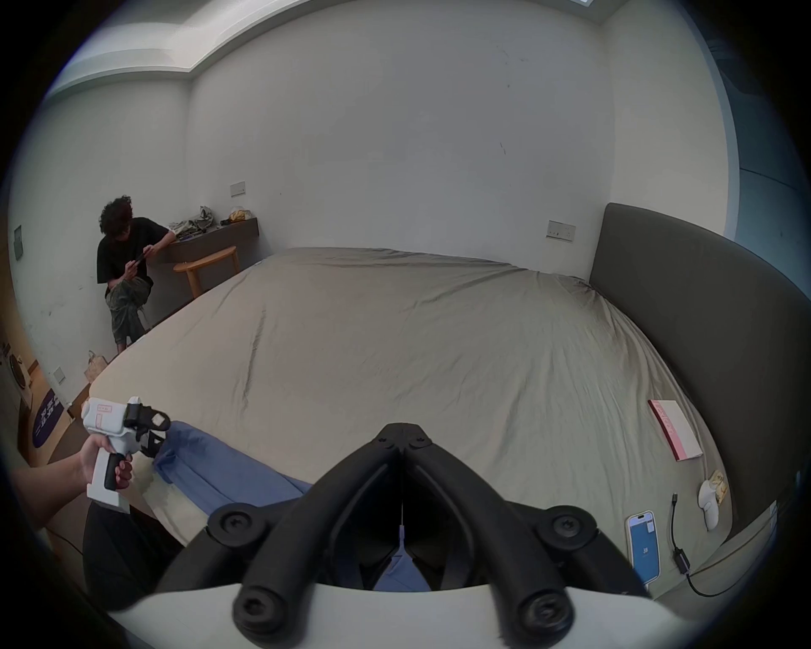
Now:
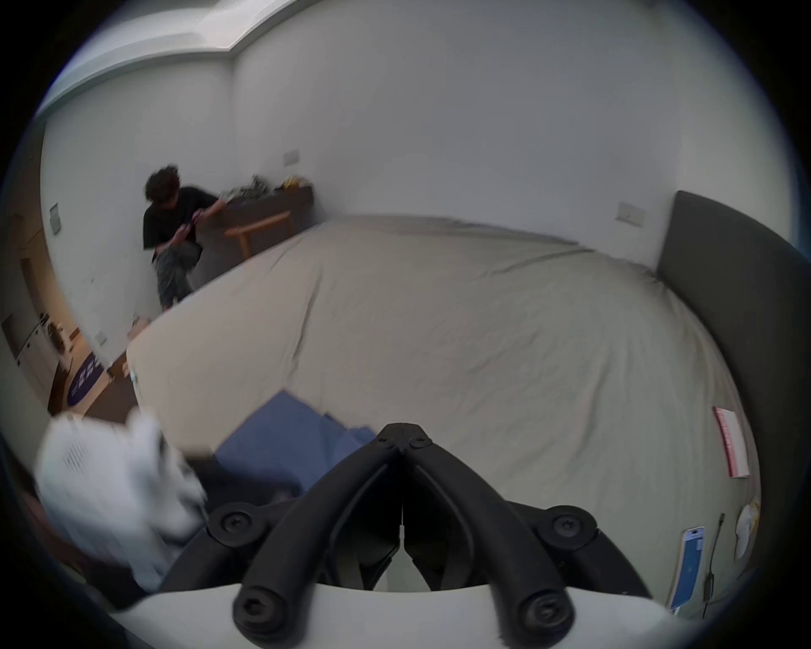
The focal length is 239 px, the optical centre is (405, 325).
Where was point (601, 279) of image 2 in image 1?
[529, 297]
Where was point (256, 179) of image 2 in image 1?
[204, 211]
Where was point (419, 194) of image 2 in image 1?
[357, 226]
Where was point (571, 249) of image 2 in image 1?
[502, 270]
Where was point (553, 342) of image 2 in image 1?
[474, 363]
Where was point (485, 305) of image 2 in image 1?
[413, 335]
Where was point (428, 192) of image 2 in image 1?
[366, 224]
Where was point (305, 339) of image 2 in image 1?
[252, 377]
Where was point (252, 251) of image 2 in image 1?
[201, 288]
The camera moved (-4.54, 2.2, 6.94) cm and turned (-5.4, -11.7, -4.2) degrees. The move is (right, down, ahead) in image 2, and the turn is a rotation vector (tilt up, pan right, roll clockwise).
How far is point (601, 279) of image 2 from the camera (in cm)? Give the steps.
Match in image 1: (529, 297)
Lens distortion: too large to triangulate
Depth ≈ 69.2 cm
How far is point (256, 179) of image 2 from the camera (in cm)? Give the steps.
Match in image 1: (204, 211)
Lens distortion: too large to triangulate
Depth ≈ 143.6 cm
